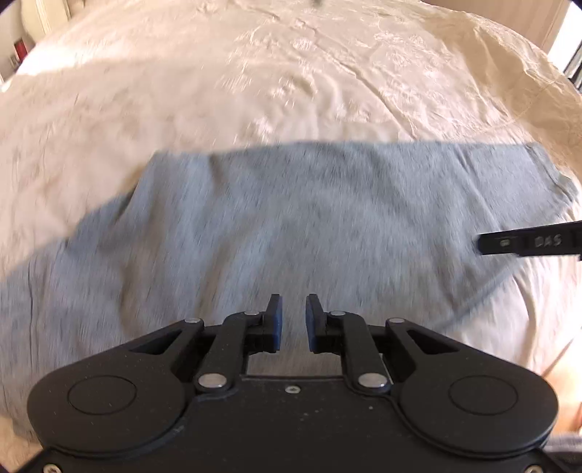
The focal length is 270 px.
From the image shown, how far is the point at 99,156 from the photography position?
0.27 m

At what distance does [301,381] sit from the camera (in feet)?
0.20

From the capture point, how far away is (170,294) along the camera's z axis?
0.678ft

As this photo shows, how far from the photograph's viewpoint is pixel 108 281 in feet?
0.66

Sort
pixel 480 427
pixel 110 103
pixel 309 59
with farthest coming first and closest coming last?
1. pixel 309 59
2. pixel 110 103
3. pixel 480 427

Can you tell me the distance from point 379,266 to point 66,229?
1.109 ft

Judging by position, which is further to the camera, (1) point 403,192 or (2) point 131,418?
(1) point 403,192

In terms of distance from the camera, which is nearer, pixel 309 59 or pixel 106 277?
pixel 106 277

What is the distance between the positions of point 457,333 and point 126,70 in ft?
2.13

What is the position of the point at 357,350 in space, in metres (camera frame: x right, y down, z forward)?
(0.019, 0.033, 0.074)

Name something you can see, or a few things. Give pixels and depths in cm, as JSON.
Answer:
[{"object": "cream bed", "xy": [254, 73], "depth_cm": 35.7}]

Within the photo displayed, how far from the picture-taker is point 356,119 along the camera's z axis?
32.2 cm

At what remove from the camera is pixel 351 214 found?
25.5 cm

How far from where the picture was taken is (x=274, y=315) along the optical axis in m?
0.11

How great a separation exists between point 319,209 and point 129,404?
0.23 m

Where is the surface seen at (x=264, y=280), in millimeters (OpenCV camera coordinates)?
(-25, 35, 222)

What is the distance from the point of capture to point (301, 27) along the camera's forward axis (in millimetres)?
469

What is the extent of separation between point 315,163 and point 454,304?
19.7cm
